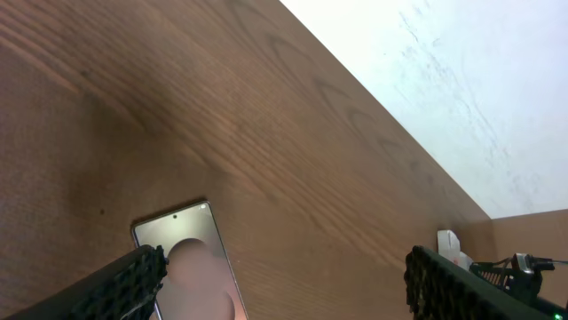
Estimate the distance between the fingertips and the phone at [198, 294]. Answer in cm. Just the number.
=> 21.5
